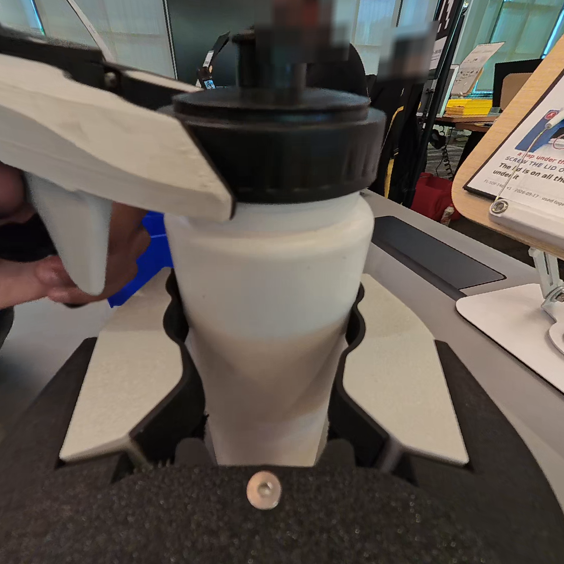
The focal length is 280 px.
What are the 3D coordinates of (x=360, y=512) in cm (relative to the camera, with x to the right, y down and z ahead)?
(1.3, 3.8, 4.6)

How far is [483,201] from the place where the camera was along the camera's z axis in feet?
0.948

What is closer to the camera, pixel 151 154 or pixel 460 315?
pixel 151 154

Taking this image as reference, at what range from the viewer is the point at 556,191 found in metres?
0.243

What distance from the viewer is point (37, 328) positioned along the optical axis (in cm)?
29.4

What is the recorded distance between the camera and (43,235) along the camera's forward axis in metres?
0.094

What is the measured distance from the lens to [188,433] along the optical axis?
7.1cm

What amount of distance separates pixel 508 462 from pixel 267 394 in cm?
7.0

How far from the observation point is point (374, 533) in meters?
0.043

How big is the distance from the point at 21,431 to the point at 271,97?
0.304 ft

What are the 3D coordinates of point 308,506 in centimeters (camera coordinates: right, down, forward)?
(0.4, 3.8, 4.6)

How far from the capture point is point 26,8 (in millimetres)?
3365

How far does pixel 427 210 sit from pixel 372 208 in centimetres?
195.0

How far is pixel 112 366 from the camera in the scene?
2.87 inches

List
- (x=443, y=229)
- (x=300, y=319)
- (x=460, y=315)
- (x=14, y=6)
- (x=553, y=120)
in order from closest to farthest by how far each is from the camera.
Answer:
(x=300, y=319), (x=553, y=120), (x=460, y=315), (x=443, y=229), (x=14, y=6)

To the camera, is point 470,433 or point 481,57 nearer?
point 470,433

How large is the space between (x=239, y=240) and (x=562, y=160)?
12.12 inches

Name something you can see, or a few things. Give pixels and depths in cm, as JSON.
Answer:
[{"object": "white bottle", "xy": [270, 286], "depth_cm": 7.9}, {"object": "black lid", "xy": [280, 148], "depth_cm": 6.2}]
